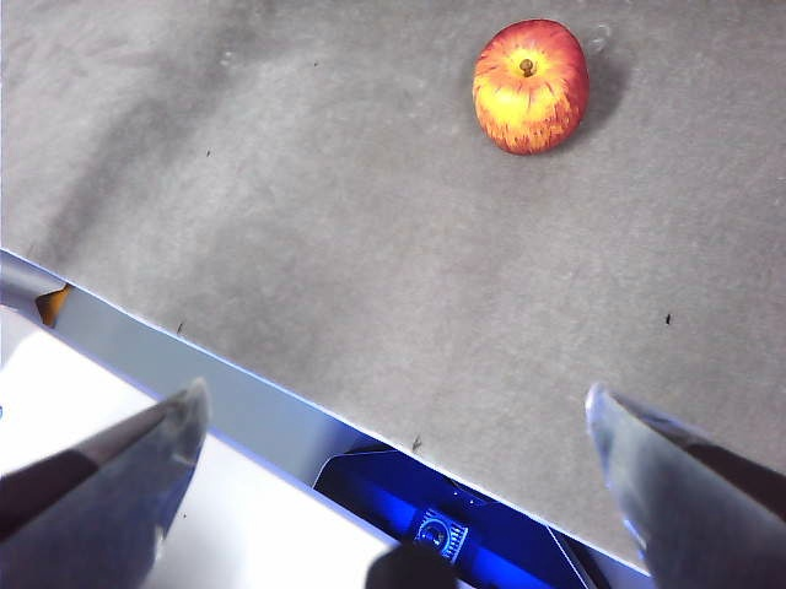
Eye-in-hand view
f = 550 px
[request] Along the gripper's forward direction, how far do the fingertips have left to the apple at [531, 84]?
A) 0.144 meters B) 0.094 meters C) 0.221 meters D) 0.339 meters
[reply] C) 0.221 meters
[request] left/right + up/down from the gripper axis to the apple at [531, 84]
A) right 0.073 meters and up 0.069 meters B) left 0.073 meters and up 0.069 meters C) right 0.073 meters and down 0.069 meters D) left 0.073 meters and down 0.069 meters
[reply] A) right 0.073 meters and up 0.069 meters
